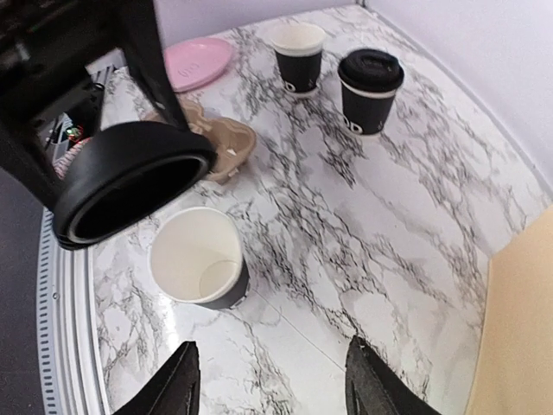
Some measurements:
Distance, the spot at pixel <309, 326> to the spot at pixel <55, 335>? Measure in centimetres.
Roughly 35.7 centimetres in a straight line.

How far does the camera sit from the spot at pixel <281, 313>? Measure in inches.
Roughly 12.5 inches.

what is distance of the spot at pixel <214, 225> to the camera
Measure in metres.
It's roughly 0.280 metres from the lens.

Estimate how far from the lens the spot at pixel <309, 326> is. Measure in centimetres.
The camera is 30.6 centimetres from the spot at pixel <309, 326>.

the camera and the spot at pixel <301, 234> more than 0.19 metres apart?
Yes

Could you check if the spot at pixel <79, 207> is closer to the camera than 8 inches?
Yes

